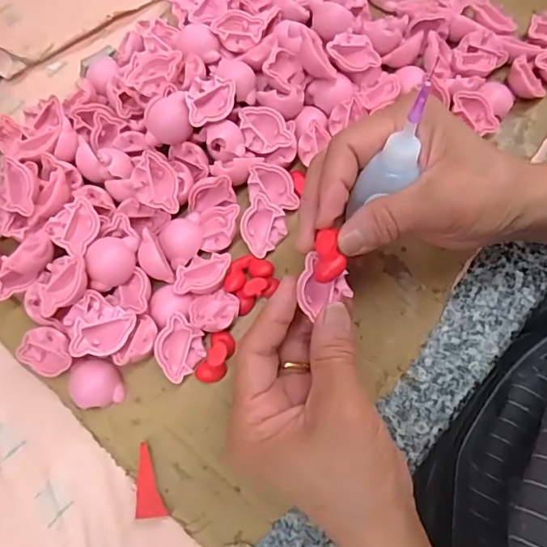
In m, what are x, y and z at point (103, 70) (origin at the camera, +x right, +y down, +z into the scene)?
(-0.117, -0.139, 0.353)

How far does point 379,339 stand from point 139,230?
16.2cm

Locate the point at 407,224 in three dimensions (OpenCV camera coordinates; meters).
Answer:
(0.063, -0.023, 0.242)

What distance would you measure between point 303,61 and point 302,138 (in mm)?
52

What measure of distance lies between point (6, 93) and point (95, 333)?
20.9 centimetres

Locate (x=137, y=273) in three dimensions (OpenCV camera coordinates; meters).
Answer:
(-0.081, 0.000, 0.306)

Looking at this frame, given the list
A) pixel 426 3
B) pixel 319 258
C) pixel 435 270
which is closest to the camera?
pixel 319 258

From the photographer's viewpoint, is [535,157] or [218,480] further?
[535,157]

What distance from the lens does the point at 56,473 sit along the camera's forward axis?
28.8 centimetres

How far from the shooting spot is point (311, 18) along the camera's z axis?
358 millimetres

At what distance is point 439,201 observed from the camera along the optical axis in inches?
9.32

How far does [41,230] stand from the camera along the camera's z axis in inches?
11.94

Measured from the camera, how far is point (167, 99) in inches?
12.29

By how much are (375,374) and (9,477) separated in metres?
0.216

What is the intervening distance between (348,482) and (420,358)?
11.0cm

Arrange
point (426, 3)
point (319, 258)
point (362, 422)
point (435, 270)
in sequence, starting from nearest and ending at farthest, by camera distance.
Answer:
point (362, 422) → point (319, 258) → point (435, 270) → point (426, 3)

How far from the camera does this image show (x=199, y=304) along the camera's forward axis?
0.304 m

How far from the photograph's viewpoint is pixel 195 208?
0.327 m

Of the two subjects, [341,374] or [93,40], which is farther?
[93,40]

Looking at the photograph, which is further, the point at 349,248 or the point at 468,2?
the point at 468,2

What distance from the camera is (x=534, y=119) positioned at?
36.0 centimetres

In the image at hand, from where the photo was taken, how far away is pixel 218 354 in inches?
11.48

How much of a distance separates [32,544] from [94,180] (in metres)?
0.213
